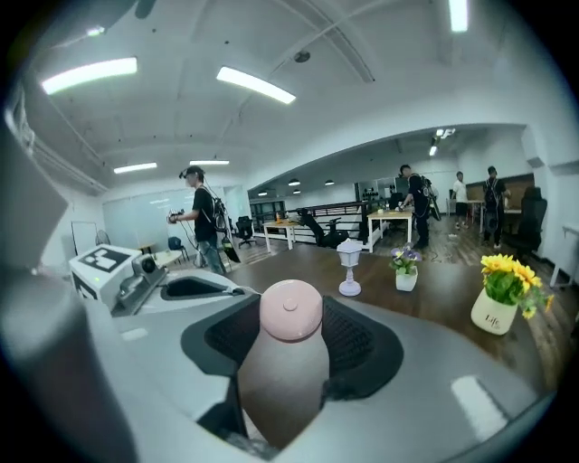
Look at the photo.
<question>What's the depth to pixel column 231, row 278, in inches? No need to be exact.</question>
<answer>About 26 in</answer>
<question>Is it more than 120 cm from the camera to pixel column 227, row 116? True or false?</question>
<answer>True</answer>
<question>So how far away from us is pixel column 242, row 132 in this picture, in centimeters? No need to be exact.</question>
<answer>About 330 cm</answer>
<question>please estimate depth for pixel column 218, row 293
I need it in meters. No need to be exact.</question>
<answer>About 0.12 m</answer>
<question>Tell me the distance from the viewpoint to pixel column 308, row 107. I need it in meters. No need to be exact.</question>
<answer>About 2.53 m</answer>
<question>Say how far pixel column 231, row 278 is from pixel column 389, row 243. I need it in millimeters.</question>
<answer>About 3058 mm</answer>
